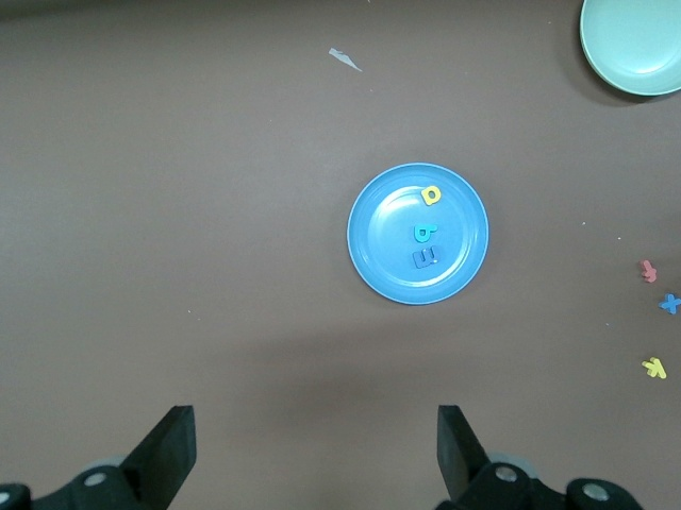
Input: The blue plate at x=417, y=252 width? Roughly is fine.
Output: My estimate is 197 mm.
